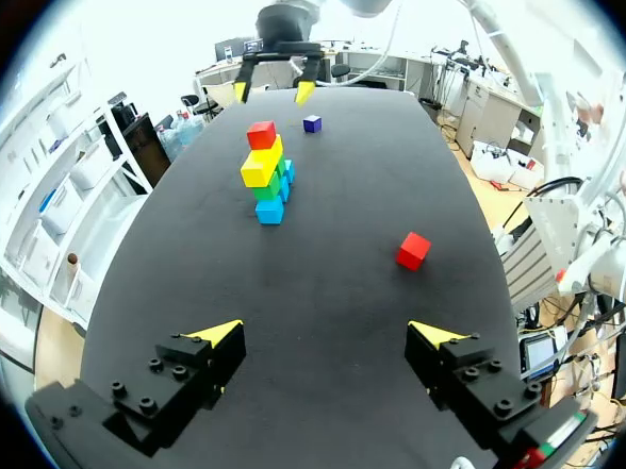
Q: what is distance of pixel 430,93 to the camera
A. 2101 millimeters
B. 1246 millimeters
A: A. 2101 millimeters
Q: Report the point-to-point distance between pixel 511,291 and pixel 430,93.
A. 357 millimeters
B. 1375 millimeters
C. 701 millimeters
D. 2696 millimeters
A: D. 2696 millimeters
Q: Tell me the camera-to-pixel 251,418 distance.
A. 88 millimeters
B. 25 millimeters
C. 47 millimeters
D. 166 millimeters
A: D. 166 millimeters
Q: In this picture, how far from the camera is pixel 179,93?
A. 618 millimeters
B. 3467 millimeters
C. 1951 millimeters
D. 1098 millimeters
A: C. 1951 millimeters
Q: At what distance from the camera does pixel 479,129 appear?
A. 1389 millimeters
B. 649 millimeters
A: A. 1389 millimeters
